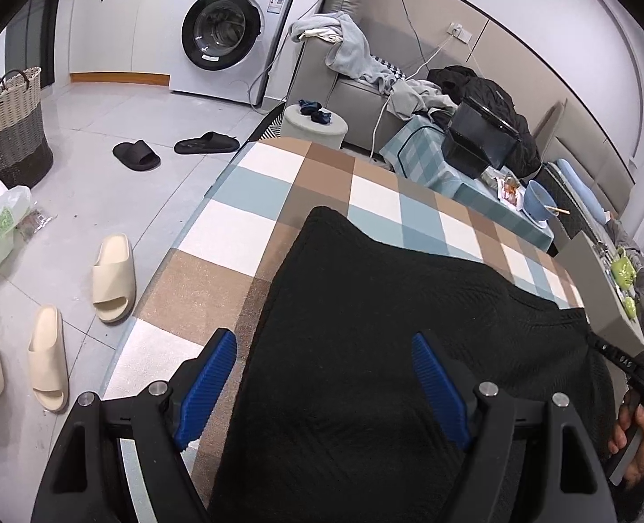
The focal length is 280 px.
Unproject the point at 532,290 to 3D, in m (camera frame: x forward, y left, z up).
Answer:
(0.336, -0.330, -0.047)

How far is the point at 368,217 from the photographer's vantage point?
0.985ft

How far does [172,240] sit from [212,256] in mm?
655

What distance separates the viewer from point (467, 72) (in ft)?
4.283

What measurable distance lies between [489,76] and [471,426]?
2.541m

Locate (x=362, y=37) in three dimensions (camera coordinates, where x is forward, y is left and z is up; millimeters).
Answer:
(1002, -197, 1093)

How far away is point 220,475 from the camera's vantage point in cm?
11.2

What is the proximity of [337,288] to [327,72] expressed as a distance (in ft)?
4.144

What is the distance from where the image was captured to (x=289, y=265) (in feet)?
0.646

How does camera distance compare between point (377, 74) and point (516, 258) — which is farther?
point (377, 74)

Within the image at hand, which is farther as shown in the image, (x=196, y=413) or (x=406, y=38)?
(x=406, y=38)

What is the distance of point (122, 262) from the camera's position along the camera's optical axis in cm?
58.7

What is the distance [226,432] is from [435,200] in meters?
0.388

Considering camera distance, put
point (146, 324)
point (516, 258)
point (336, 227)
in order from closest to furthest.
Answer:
point (146, 324), point (336, 227), point (516, 258)

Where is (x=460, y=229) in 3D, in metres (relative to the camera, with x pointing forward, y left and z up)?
(0.358, -0.199, 0.046)

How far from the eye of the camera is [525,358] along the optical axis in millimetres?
219

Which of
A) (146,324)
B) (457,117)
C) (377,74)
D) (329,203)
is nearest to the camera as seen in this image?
(146,324)

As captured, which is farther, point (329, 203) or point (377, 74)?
point (377, 74)

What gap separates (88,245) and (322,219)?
0.826m

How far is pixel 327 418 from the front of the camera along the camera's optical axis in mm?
144

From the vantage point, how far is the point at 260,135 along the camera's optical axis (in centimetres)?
123.8

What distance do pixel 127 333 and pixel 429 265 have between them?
0.855 ft

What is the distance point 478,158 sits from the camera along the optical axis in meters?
0.734
